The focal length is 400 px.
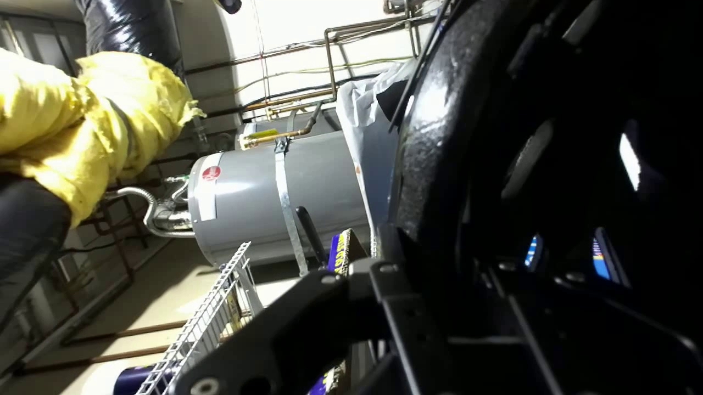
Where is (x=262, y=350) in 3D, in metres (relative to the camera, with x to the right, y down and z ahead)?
(-0.020, 0.033, 0.089)

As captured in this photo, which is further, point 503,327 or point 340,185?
point 340,185

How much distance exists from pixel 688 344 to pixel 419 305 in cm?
6.1

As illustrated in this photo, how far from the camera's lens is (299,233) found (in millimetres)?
1648

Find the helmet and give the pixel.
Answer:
(489, 125)

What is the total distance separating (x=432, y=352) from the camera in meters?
0.081

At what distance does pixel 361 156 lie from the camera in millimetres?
555

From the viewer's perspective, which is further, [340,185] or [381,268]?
[340,185]

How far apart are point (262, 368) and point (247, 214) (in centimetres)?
166.3

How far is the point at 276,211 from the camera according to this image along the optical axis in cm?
167.2

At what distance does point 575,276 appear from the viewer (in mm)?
119

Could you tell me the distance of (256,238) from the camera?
1713 millimetres

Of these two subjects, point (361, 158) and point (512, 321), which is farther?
point (361, 158)

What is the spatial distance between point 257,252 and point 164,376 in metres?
0.958

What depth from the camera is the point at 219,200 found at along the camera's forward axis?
1.718m

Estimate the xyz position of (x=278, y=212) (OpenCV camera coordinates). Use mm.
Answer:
(-317, 50, 1671)

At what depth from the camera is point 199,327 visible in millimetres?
968

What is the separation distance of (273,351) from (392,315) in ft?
0.094
